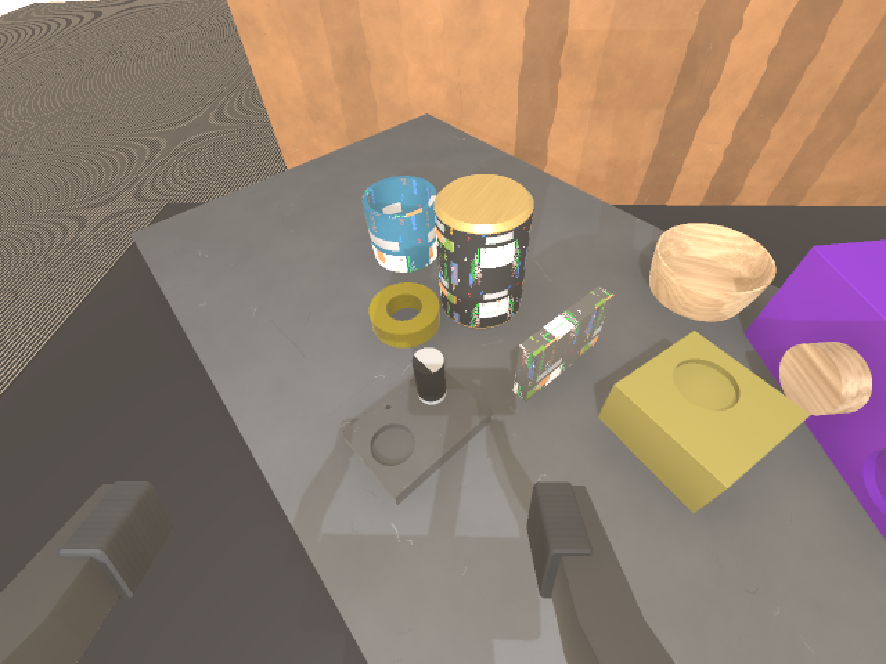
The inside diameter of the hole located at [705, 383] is 4.0 centimetres.
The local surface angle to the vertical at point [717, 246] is 8°.
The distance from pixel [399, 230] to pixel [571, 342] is 18.4 centimetres.
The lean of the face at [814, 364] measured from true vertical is 0°.
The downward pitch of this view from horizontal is 50°.
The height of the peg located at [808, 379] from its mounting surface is 1.8 centimetres.
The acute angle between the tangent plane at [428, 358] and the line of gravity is 90°.
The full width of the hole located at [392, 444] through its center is 3.1 centimetres.
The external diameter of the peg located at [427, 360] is 2.2 centimetres.
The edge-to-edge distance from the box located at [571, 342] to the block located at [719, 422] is 4.3 centimetres.
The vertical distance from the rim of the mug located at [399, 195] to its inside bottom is 6.3 centimetres.
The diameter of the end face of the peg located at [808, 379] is 4.7 centimetres.
